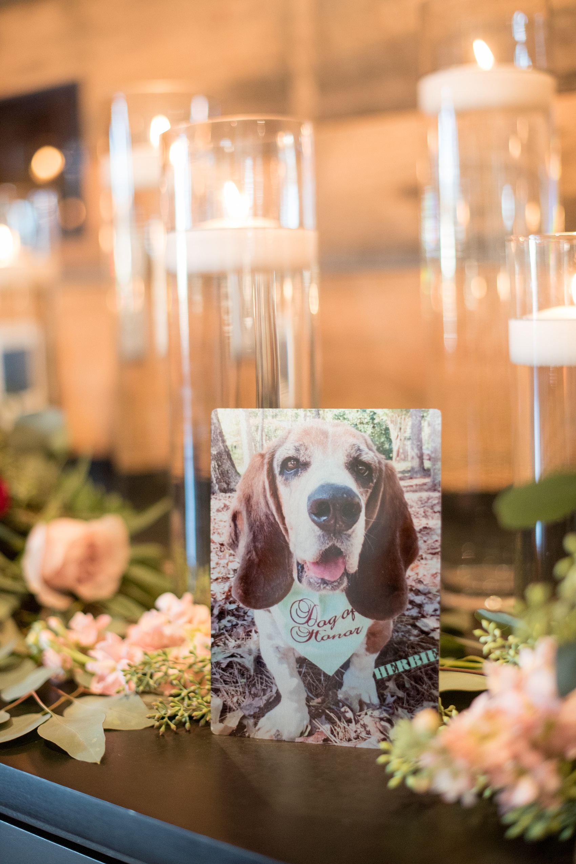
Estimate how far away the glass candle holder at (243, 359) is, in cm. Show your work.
Endpoints: (195, 122), (207, 596)
True size ≈ 29.1 cm
Apparent size = √((207 − 195)² + (596 − 122)²) = 474 px
Focal length ≈ 780 px
Distance = focal length × true size ÷ apparent size = 780 × 29.1 ÷ 474 = 47.9 cm
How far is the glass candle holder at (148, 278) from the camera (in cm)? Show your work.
Endpoints: (165, 80), (121, 473)
True size ≈ 36.8 cm
Apparent size = √((165 − 121)² + (473 − 80)²) = 395 px
Distance = focal length × true size ÷ apparent size = 780 × 36.8 ÷ 395 = 72.7 cm
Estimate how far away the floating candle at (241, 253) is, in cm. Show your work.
Endpoints: (165, 251), (316, 248)
True size ≈ 9.0 cm
Apparent size = √((316 − 165)² + (251 − 248)²) = 151 px
Distance = focal length × true size ÷ apparent size = 780 × 9.0 ÷ 151 = 46.5 cm
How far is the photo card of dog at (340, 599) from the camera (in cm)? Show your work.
Endpoints: (330, 409), (330, 744)
True size ≈ 16.0 cm
Apparent size = 744 − 409 = 335 px
Distance = focal length × true size ÷ apparent size = 780 × 16.0 ÷ 335 = 37.3 cm
